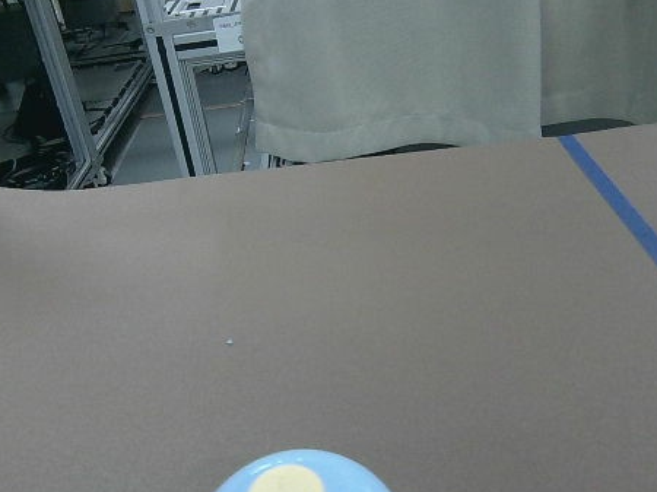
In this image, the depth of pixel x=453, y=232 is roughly 13.6 inches.
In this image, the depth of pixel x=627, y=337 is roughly 10.6 inches.
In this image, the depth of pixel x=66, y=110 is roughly 84.8 inches.
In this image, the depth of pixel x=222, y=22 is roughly 37.0 inches.
